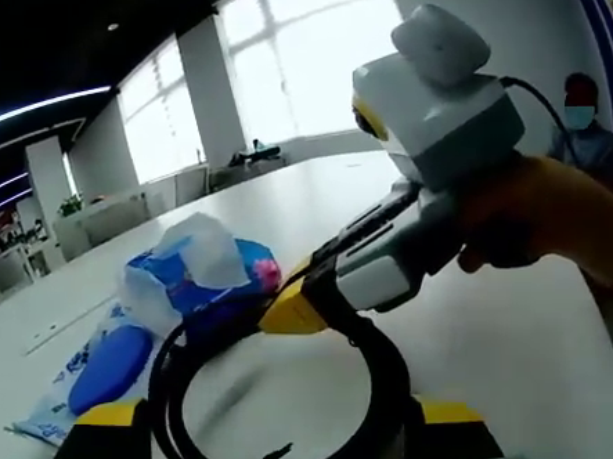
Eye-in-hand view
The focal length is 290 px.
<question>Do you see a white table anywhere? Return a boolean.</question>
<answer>True</answer>
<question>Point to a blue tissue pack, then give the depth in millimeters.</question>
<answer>199,277, 227 millimetres</answer>
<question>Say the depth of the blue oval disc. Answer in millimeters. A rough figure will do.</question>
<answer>It's roughly 182 millimetres from the lens.</answer>
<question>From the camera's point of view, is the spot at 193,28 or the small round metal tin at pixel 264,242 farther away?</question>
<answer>I'd need a view that shows the small round metal tin, and this one doesn't.</answer>
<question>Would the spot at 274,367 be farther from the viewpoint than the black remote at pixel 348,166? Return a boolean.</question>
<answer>This photo doesn't show any black remote.</answer>
